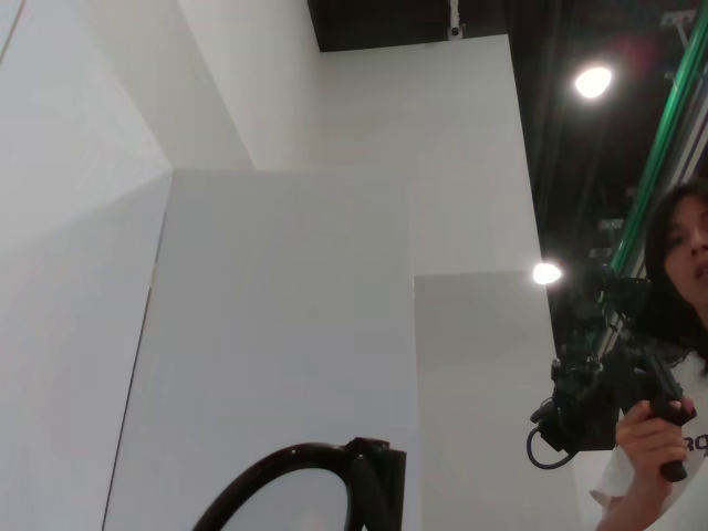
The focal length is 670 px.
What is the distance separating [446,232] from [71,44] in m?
1.490

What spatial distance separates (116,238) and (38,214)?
6.36 inches

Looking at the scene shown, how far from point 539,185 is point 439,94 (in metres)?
1.681

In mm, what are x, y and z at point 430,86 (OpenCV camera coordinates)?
(306, -665, 2465)

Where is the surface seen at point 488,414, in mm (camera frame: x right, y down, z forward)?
(381, 392, 1823)

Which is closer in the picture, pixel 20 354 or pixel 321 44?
pixel 20 354

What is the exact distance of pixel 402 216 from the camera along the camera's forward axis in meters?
1.012

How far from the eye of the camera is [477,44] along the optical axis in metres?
2.538

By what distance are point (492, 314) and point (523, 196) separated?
1.423ft

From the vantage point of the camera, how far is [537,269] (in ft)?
6.637

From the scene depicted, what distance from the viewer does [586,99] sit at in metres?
3.390

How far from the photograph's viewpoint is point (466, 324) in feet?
6.487

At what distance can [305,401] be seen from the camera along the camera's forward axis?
0.866m

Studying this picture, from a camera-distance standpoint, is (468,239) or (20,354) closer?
(20,354)

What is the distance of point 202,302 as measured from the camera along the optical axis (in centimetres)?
94.5

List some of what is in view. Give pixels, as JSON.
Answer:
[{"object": "person", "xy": [678, 368]}]

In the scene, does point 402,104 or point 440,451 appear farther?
point 402,104

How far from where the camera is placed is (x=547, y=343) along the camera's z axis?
74.50 inches
